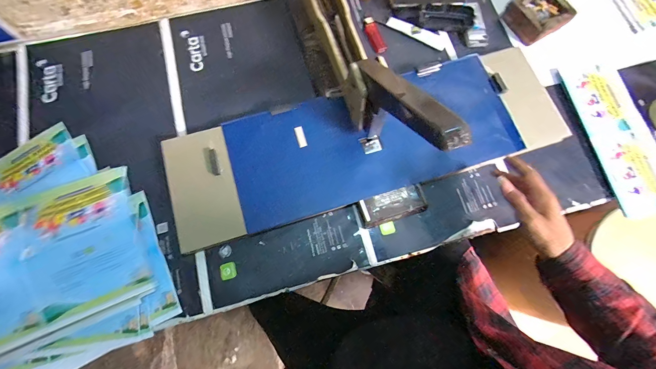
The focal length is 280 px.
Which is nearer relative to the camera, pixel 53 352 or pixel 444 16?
pixel 53 352

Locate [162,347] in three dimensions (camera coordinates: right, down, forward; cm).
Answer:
(-68.1, 67.1, 113.8)

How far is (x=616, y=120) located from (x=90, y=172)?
39.13 inches

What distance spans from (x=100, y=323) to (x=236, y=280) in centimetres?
21.1

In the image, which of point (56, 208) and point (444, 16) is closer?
point (56, 208)

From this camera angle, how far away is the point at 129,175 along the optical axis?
0.494 m

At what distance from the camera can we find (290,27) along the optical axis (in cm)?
56.6

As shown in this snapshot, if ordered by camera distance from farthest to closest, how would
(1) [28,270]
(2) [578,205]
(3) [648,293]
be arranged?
(3) [648,293] > (2) [578,205] > (1) [28,270]

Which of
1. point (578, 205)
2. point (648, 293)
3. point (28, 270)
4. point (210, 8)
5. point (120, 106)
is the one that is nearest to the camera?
point (28, 270)

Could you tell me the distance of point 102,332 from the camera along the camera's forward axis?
43.3cm

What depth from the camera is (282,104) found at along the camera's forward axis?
1.722ft

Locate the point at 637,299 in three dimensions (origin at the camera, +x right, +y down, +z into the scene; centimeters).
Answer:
(36.0, 13.4, 32.1)

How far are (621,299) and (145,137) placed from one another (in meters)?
0.761

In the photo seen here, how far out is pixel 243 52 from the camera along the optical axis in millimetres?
569

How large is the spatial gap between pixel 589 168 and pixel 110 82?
95.2 cm

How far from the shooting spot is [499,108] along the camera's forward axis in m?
0.523

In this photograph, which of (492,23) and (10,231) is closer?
(10,231)

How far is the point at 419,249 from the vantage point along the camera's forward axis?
47.6 centimetres

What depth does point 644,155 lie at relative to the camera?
0.534 meters

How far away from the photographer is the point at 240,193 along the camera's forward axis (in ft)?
1.573

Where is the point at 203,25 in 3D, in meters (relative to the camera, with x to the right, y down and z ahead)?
(-0.268, -0.344, 0.598)

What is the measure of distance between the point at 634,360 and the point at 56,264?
2.620 ft

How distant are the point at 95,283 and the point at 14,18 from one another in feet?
1.824
